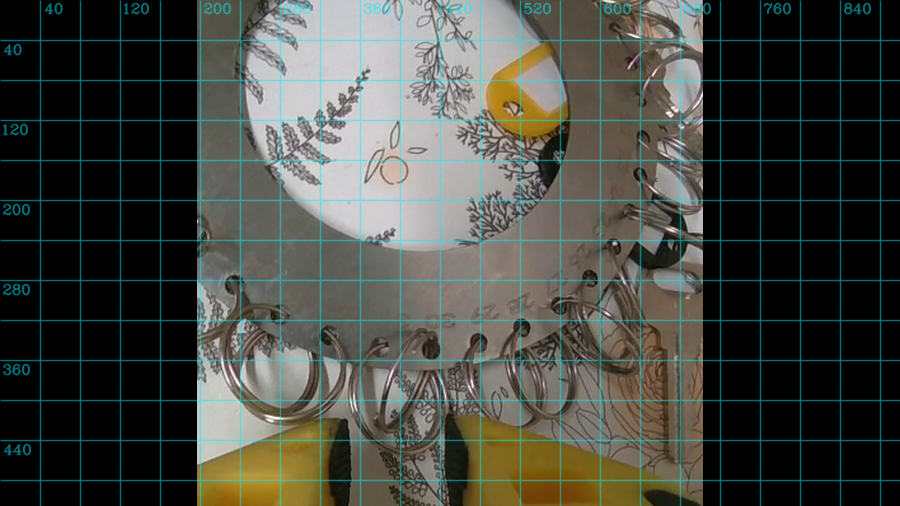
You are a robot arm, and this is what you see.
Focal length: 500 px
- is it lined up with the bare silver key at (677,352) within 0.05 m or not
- nope
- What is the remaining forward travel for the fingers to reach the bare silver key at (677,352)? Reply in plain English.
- Approximately 0.038 m.
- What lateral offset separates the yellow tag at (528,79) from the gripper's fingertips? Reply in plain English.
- Approximately 0.037 m to the right.
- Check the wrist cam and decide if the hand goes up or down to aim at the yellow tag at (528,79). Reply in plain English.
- In the picture, up.
